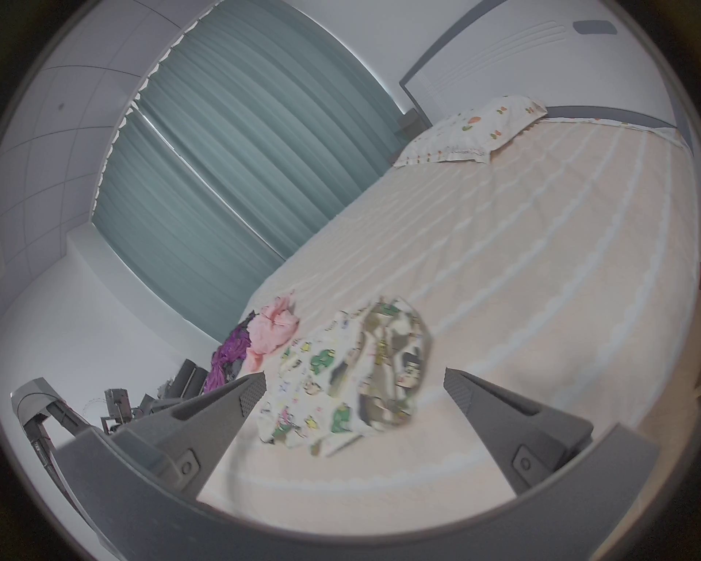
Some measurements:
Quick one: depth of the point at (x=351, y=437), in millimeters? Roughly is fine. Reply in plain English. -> Approximately 192 millimeters.
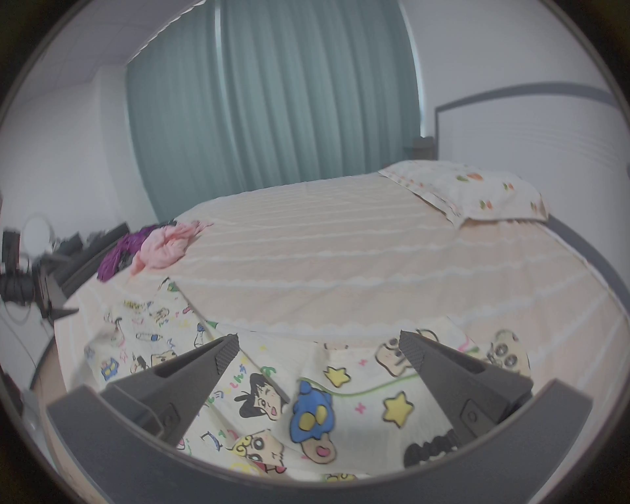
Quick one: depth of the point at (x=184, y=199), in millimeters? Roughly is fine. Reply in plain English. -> Approximately 1699 millimeters.
